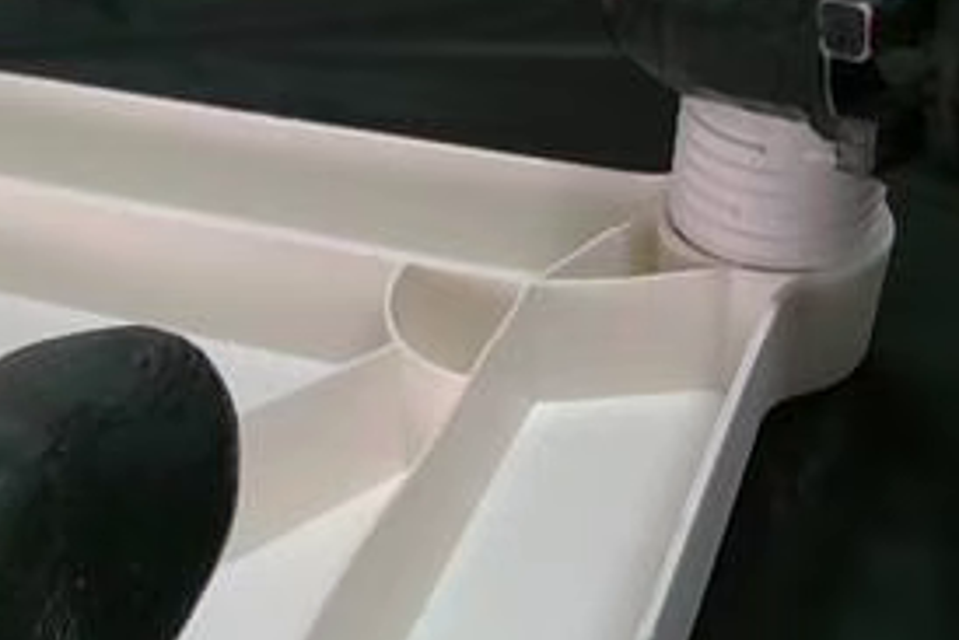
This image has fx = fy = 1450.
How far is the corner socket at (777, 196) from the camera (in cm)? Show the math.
Real size: about 5.3 cm
Endpoints: (674, 170), (888, 224)
Size in pixels = sqrt((888 - 674)^2 + (224 - 170)^2) = 221 px
Depth = focal length * real size / size in pixels = 1450 * 5.3 / 221 = 34.8 cm
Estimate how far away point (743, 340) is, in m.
0.328
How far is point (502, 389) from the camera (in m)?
0.319
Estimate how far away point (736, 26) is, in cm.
29.4
